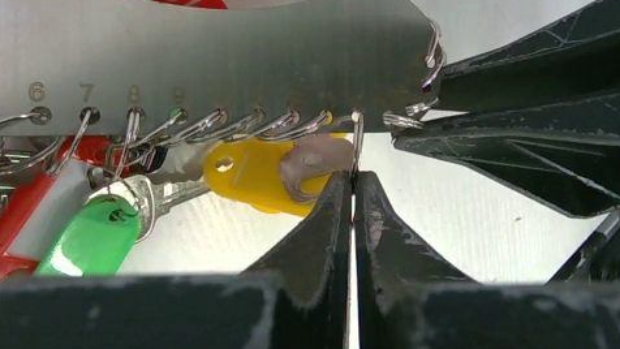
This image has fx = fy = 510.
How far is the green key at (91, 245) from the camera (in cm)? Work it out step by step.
Physical size ≈ 1.8 cm
Opposite edges: (67, 227), (119, 266)
Apparent size = √((119 − 67)² + (266 − 227)²) = 65 px
Distance from the camera = focal length × physical size / apparent size = 510 × 1.8 / 65 = 14.1 cm
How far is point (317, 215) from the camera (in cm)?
10.7
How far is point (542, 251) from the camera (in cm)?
33.5
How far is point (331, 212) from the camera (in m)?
0.11
